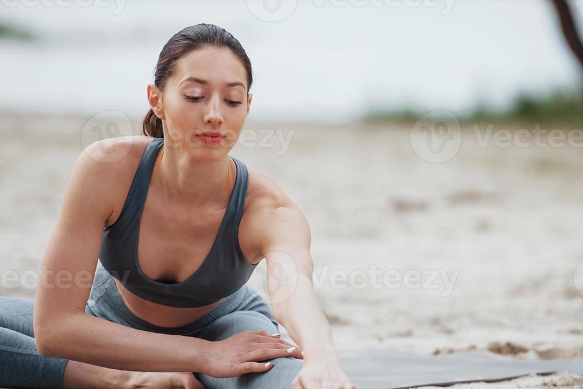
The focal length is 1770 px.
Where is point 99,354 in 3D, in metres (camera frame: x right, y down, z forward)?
(-0.51, 0.43, 4.75)

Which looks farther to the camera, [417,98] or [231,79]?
[417,98]

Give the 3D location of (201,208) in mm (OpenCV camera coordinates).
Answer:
(-254, 39, 4994)

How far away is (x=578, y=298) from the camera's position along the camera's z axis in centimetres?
852

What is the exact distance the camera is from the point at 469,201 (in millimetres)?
12716

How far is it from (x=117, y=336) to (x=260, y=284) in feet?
14.6

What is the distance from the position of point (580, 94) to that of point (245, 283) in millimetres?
14383

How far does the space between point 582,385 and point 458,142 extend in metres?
11.2

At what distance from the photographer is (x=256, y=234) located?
4.94m

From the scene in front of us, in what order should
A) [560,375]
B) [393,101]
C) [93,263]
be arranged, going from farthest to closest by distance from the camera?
[393,101]
[560,375]
[93,263]

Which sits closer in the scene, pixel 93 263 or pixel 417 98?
pixel 93 263

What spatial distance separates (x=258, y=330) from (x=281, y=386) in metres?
0.50

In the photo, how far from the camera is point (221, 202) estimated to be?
5.05 m

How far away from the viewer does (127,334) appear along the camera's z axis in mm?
4765

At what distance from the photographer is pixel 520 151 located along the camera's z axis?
52.3ft

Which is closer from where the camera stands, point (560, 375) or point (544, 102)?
point (560, 375)

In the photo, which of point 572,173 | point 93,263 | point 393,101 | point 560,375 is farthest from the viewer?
point 393,101

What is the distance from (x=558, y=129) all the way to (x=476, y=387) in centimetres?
1239

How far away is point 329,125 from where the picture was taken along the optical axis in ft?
63.5

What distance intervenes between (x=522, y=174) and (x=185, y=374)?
941 cm

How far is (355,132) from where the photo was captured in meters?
18.2

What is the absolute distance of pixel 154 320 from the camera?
5.29 m

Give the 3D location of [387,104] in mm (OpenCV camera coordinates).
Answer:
(1118, -1049, 20626)
